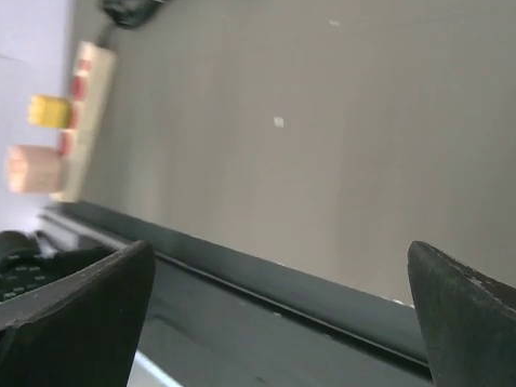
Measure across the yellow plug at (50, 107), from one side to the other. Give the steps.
Real size ≈ 4.4 cm
Edges: (47, 127), (52, 96)
Size in the image = sqrt((52 - 47)^2 + (127 - 96)^2) = 31 px
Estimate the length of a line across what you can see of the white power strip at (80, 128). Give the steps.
Real size ≈ 24.1 cm
Edges: (66, 201), (98, 46)
Size in the image = sqrt((98 - 66)^2 + (201 - 46)^2) = 158 px
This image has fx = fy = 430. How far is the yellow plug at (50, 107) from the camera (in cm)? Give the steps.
Depth = focal length * real size / size in the image = 430 * 4.4 / 31 = 61.0 cm
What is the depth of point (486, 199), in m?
0.24
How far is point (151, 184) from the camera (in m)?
0.51
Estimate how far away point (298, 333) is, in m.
0.34
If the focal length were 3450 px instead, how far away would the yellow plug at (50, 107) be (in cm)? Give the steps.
Depth = focal length * real size / size in the image = 3450 * 4.4 / 31 = 489.7 cm
